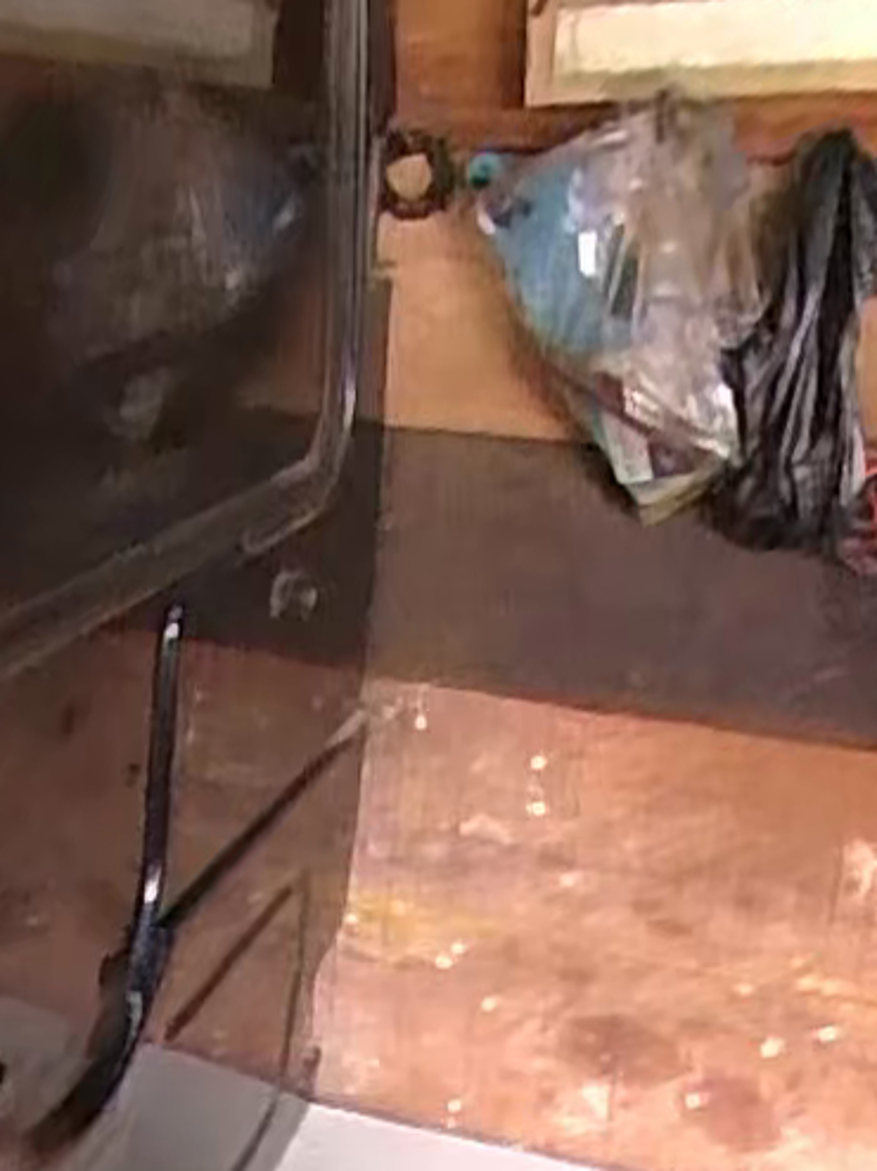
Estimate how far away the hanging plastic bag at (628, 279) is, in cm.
102.1
